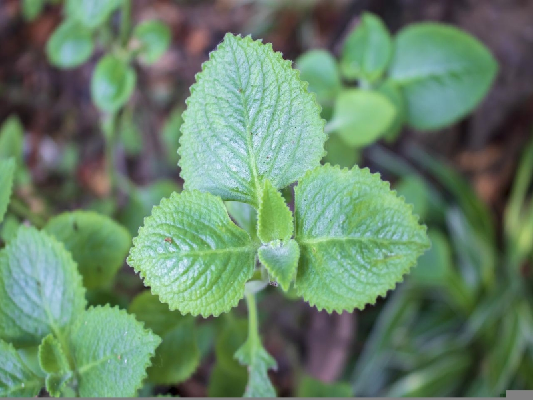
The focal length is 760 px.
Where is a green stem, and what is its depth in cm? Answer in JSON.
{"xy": [252, 319], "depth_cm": 33.0}
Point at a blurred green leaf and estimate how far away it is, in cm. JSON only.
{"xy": [441, 73], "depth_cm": 42.3}
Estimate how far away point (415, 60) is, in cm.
42.7
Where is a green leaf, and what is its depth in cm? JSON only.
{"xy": [248, 123], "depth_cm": 30.3}
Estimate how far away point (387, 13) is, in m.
0.56
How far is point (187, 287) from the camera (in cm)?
29.0
